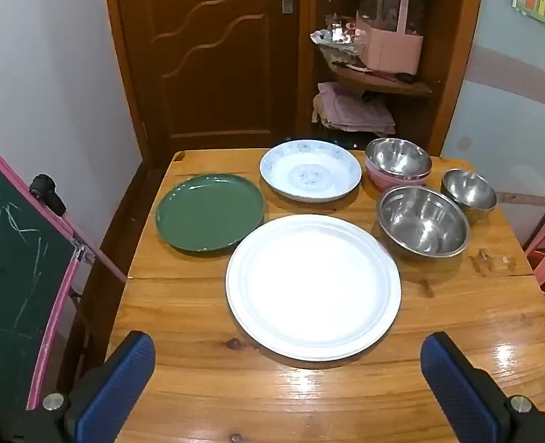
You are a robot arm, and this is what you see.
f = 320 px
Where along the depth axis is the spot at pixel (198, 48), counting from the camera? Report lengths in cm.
129.4 cm
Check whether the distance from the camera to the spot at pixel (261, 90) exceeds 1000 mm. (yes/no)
yes
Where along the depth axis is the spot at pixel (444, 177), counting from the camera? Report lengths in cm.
49.5 cm
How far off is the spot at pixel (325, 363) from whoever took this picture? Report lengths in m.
0.338 m
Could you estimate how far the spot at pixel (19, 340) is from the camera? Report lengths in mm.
417 mm
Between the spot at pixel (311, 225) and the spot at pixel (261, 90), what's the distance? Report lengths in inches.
46.6 in
